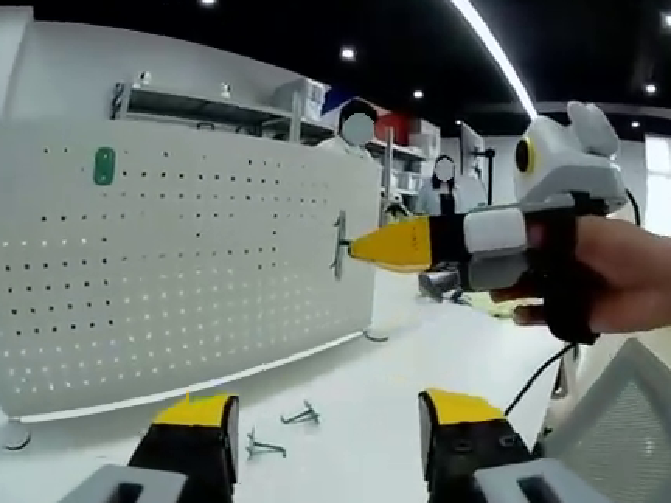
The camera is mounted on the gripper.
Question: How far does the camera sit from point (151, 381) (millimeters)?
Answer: Its depth is about 378 millimeters.

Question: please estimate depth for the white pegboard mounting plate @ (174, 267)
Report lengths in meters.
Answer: I'd say 0.392 meters.

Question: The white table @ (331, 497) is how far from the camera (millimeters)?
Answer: Looks like 259 millimeters.

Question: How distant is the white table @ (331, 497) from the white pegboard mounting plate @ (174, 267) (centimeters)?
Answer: Just about 33.2 centimeters.

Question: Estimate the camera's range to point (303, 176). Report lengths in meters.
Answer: Maybe 0.531 meters.

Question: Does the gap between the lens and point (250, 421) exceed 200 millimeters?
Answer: yes

